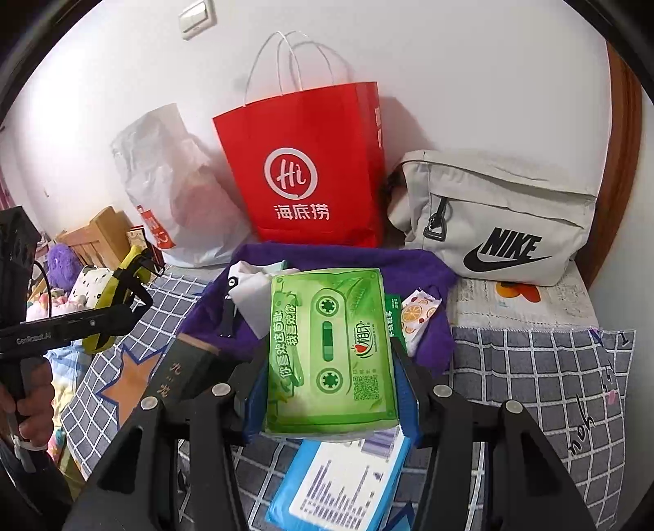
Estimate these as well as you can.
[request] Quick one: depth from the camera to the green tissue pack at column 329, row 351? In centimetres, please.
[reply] 9.4 cm.
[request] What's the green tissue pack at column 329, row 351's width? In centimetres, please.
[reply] 4.8 cm.
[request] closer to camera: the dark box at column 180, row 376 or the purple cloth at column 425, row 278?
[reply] The dark box.
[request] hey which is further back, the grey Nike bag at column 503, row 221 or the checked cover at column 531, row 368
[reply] The grey Nike bag.
